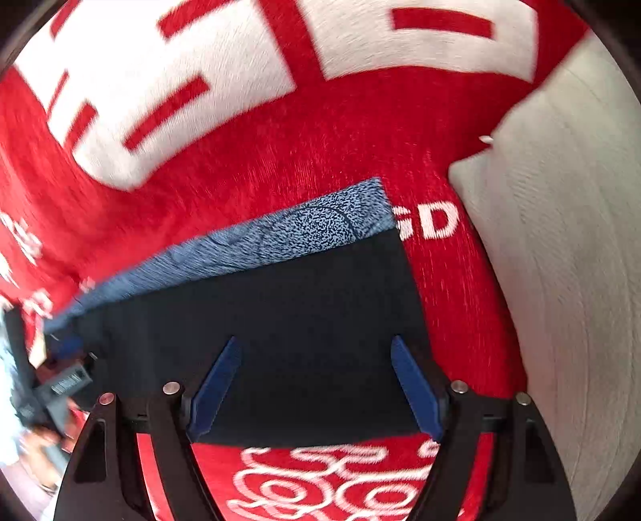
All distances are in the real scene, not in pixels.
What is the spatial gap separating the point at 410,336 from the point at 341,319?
1.75 inches

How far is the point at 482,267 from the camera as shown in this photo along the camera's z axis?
14.7cm

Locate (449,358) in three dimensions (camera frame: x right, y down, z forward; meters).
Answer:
(0.085, 0.057, 0.139)

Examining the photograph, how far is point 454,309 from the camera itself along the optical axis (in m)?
0.147

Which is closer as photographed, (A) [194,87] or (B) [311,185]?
(A) [194,87]

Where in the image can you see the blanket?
(281, 160)

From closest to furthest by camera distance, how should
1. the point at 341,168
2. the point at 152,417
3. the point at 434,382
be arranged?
the point at 152,417
the point at 434,382
the point at 341,168

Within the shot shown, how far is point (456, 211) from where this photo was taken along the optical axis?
0.160 m

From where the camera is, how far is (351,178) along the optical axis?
183 millimetres

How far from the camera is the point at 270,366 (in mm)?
156

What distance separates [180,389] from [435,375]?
9.5cm

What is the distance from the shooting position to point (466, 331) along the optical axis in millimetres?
141

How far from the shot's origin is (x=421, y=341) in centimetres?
13.6

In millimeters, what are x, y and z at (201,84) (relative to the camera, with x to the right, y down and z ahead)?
(-79, -125, 115)

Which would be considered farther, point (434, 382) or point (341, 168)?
point (341, 168)

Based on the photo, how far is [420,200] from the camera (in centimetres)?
16.9

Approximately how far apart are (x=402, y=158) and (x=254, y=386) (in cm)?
20.3

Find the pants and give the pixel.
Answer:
(289, 333)

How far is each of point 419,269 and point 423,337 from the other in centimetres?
4.7
